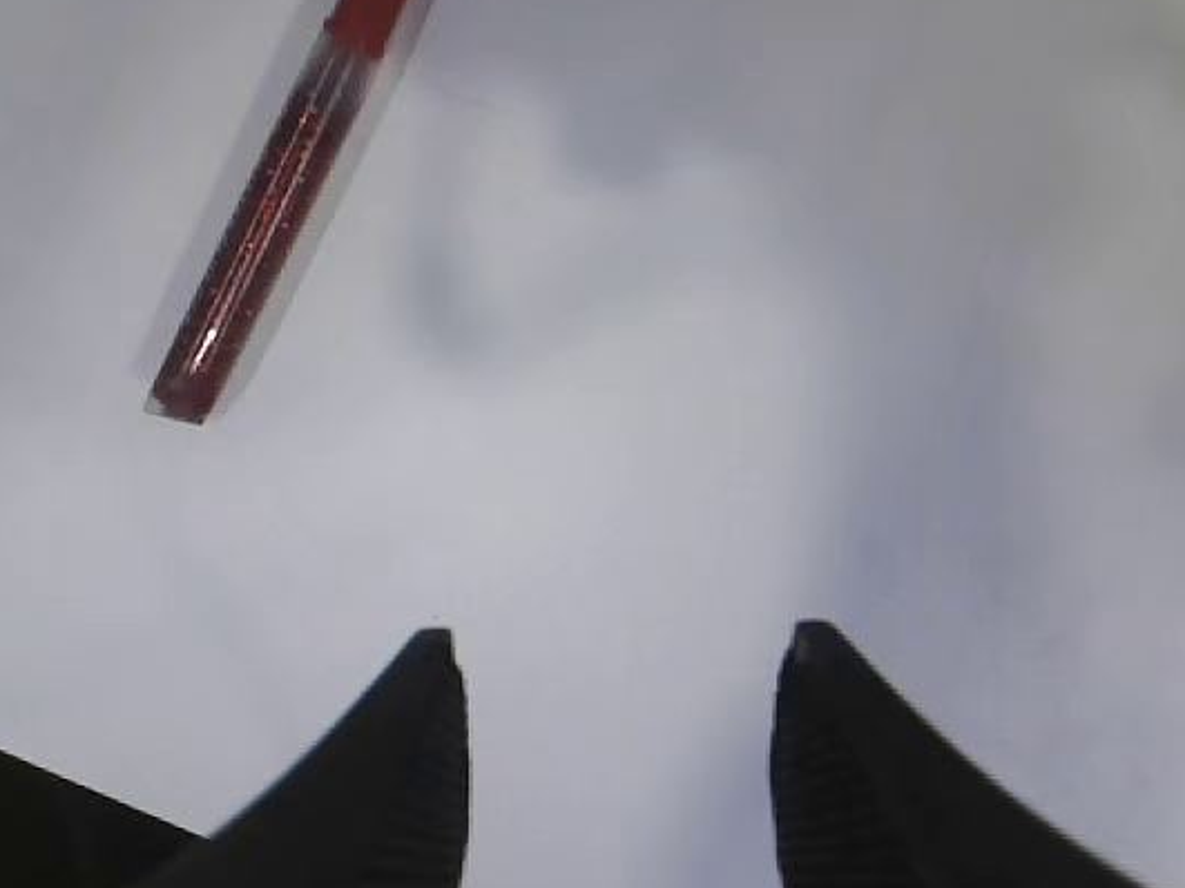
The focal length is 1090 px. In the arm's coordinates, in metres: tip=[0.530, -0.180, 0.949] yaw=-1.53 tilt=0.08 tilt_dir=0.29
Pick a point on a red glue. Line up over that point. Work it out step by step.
Red glue: pixel (275, 210)
Where the gripper would land: (615, 314)
Gap right in the image ≈ -0.076 m
Gap up in the image ≈ 0.026 m
Image right, in the arm's axes = (cos(yaw), sin(yaw)) = (cos(-1.53), sin(-1.53)) = (0.041, -0.999)
Image up, in the arm's axes = (-sin(yaw), cos(yaw)) = (0.999, 0.041)
Move = gap right · image right + gap up · image up = -0.076 · (0.041, -0.999) + 0.026 · (0.999, 0.041) = (0.023, 0.077) m
Goal = tip + move = (0.530, -0.180) + (0.023, 0.077) = (0.553, -0.103) m
Distance to move = √(0.023² + 0.077²) = 0.080 m
Lined up to begin with (within 0.02 m)? 0.080 ≥ 0.02, so no
